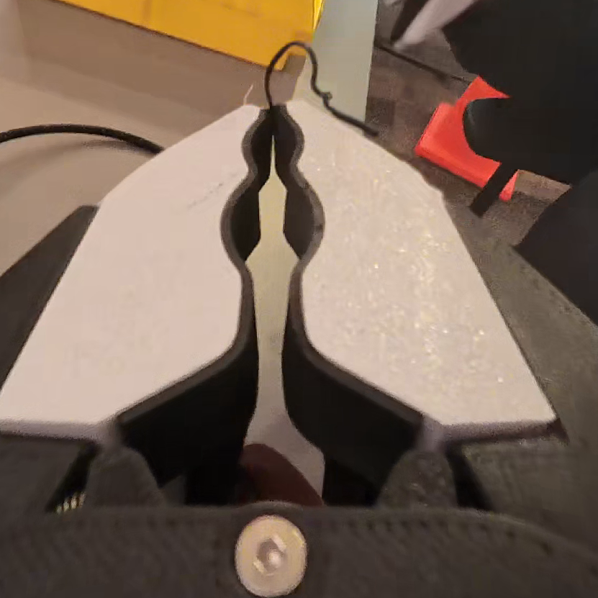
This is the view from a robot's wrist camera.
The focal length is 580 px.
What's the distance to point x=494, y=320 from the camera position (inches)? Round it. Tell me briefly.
The range from the camera to point x=494, y=320 is 3 inches.
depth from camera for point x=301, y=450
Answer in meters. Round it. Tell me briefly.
The range from the camera to point x=301, y=450 is 0.33 meters.
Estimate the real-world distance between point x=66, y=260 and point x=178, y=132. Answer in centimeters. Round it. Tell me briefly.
The direct distance between point x=66, y=260 and point x=178, y=132 works out to 38 centimeters.
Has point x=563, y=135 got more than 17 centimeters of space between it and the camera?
yes
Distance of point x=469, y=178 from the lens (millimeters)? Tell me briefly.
From where the picture was taken, point x=469, y=178 is about 1594 millimeters away.
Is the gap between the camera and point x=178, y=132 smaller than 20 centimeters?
no
